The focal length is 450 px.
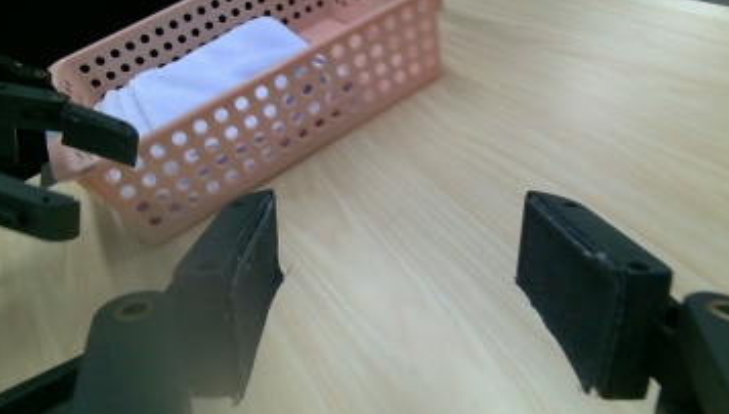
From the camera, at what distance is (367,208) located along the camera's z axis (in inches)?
11.65

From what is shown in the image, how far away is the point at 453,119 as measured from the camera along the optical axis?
334mm

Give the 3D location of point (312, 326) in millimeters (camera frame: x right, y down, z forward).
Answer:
(-29, 66, 247)

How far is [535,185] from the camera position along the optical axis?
0.275 m

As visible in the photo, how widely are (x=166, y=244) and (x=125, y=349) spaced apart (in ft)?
0.931

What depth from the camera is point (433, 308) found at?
237 millimetres

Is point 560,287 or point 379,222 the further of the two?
point 379,222

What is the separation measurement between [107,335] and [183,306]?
11 mm

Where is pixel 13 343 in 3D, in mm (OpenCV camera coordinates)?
(-234, 91, 294)

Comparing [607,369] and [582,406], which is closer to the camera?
[607,369]

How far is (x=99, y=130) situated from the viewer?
230mm

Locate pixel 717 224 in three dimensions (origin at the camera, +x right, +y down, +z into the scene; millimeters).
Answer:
(182, 9, 230)

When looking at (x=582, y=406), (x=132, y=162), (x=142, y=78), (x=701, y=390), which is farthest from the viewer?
(x=142, y=78)

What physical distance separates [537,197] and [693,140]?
23.9cm

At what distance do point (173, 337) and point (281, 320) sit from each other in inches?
7.90

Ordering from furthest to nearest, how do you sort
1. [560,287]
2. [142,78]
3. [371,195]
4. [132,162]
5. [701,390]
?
[142,78], [371,195], [132,162], [560,287], [701,390]

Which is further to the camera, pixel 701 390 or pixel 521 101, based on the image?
pixel 521 101

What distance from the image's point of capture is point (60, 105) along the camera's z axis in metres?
0.230

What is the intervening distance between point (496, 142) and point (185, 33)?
0.319 metres

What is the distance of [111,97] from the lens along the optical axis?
1.292 feet

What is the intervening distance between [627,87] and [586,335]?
11.69 inches

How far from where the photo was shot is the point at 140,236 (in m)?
0.333

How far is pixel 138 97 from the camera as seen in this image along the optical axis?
381 mm
